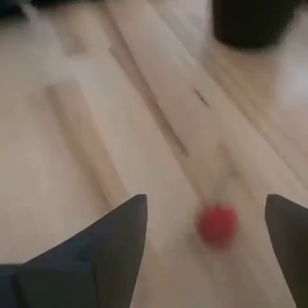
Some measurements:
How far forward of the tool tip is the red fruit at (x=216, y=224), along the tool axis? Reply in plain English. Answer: Along where the gripper points, the separation between its tips and the red fruit at (x=216, y=224) is 49 mm.
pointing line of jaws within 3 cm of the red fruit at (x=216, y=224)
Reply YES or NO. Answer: NO
